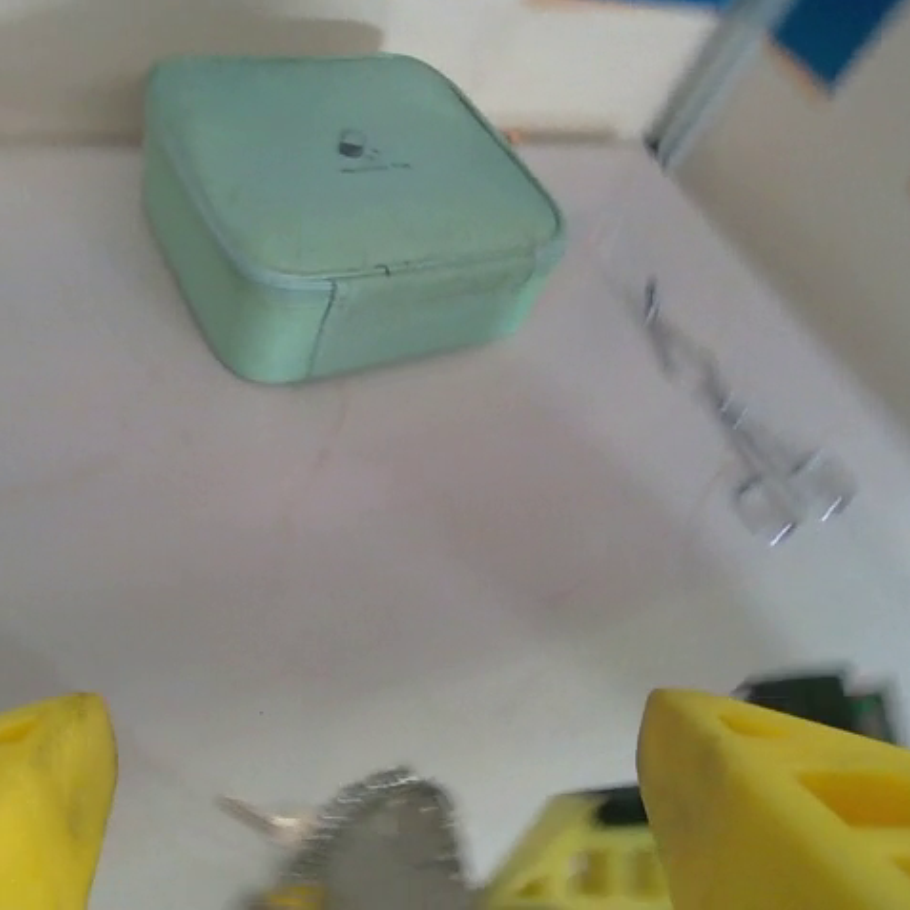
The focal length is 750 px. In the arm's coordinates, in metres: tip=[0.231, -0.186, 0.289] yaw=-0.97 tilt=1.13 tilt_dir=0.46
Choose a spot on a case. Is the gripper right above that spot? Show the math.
Case: pixel (327, 184)
Going straight down, the gripper lands: below the image
Error right in the image ≈ 0.022 m
Error up in the image ≈ 0.392 m
Image right, in the arm's axes = (cos(yaw), sin(yaw)) = (cos(-0.97), sin(-0.97)) = (0.565, -0.825)
Image up, in the arm's axes = (-sin(yaw), cos(yaw)) = (0.825, 0.565)
Move = error right * image right + error up * image up = 0.022 * (0.565, -0.825) + 0.392 * (0.825, 0.565) = (0.336, 0.203) m
Goal = tip + move = (0.231, -0.186) + (0.336, 0.203) = (0.567, 0.017) m
Distance to move = sqrt(0.336^2 + 0.203^2) = 0.393 m
Lined up (within 0.02 m)? 0.393 >= 0.02, so no
